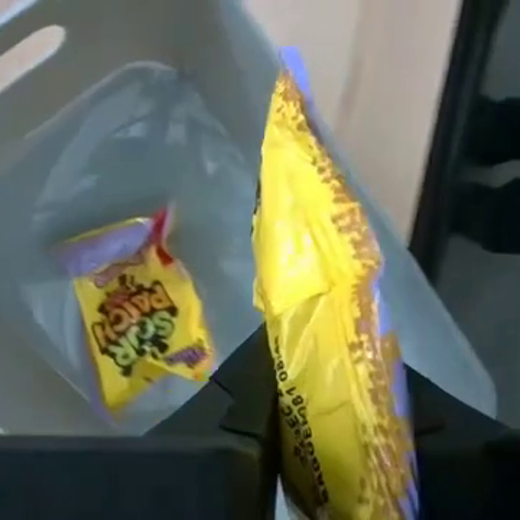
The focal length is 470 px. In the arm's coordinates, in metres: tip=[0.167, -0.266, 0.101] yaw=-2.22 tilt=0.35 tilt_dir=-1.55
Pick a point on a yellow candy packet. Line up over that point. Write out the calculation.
Yellow candy packet: pixel (330, 318)
Spot straight below the gripper: (225, 274)
Gap right in the image ≈ -0.013 m (measured in the arm's xy plane; from this camera angle, the point appears right of the landing spot)
Gap up in the image ≈ 0.018 m (measured in the arm's xy plane; from this camera angle, the point appears below the landing spot)
Image right, in the arm's axes = (cos(yaw), sin(yaw)) = (cos(-2.22), sin(-2.22)) = (-0.605, -0.797)
Image up, in the arm's axes = (-sin(yaw), cos(yaw)) = (0.797, -0.605)
Move = gap right × image right + gap up × image up = -0.013 × (-0.605, -0.797) + 0.018 × (0.797, -0.605) = (0.022, -0.001) m
New position = tip + move = (0.167, -0.266) + (0.022, -0.001) = (0.189, -0.267) m
Distance to move = √(0.022² + (-0.001)²) = 0.022 m
Lined up before moving (within 0.02 m)? 0.022 ≥ 0.02, so no
